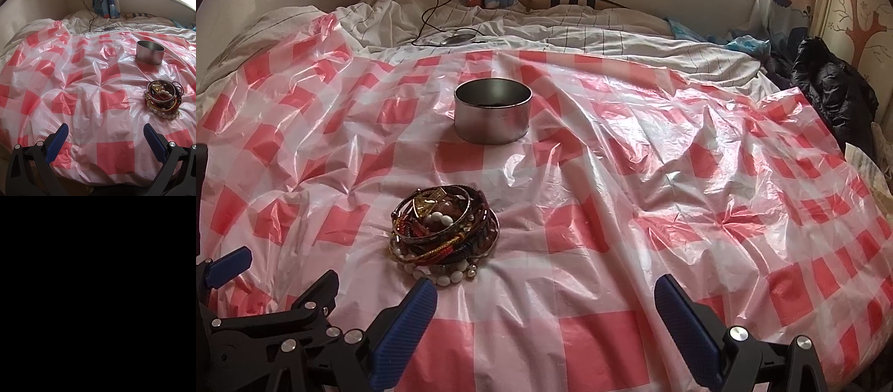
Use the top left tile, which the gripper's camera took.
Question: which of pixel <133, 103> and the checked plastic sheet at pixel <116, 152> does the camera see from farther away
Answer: pixel <133, 103>

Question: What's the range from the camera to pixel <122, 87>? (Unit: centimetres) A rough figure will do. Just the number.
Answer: 21

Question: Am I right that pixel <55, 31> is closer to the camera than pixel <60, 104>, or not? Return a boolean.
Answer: false

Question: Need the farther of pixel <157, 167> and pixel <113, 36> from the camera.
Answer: pixel <113, 36>

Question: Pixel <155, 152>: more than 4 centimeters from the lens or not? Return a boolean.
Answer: true

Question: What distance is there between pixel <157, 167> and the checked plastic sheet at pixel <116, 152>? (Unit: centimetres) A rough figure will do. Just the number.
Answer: 7

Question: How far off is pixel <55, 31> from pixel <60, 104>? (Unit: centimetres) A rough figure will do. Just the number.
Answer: 38

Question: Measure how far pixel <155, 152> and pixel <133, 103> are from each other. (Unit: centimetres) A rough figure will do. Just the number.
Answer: 12

